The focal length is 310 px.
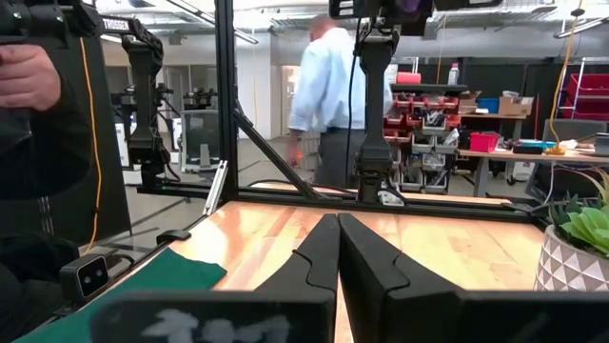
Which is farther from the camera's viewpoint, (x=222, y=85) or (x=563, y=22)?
(x=563, y=22)

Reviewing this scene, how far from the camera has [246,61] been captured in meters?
4.95

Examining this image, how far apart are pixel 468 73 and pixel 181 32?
4335 millimetres

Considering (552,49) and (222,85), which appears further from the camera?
(552,49)

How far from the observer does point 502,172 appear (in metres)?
4.04

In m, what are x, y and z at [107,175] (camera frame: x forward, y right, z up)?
(2.296, -1.489, -0.023)

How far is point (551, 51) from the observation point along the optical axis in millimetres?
4245

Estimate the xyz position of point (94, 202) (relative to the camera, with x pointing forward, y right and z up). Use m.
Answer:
(2.228, -1.536, -0.216)

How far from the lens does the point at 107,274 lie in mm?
425

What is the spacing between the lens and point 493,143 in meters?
2.28

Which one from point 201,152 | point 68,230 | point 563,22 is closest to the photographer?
point 68,230

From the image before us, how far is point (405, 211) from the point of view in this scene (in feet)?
2.41

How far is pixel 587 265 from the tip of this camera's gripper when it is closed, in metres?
0.31

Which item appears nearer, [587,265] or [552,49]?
[587,265]

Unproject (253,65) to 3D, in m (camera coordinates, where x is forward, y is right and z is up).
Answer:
(4.953, -0.839, 1.724)

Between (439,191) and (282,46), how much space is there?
367.8cm

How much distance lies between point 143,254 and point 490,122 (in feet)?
14.32

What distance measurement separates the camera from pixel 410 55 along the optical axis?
445.3 cm

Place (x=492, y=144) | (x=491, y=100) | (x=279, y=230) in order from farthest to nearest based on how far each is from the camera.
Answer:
(x=491, y=100)
(x=492, y=144)
(x=279, y=230)

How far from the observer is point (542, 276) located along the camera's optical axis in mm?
332

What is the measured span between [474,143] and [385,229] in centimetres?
202.9

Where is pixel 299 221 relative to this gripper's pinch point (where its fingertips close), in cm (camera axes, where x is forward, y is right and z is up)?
(57.2, -2.5, -8.9)

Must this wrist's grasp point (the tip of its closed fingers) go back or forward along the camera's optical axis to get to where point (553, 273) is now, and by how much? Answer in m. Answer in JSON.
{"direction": "forward", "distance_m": 0.205}

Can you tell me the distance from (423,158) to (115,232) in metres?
2.41

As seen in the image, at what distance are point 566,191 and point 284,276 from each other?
2.86m

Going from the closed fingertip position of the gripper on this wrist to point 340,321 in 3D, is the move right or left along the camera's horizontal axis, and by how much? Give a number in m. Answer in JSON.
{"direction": "right", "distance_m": 0.031}

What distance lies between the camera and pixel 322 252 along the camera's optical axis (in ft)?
0.24
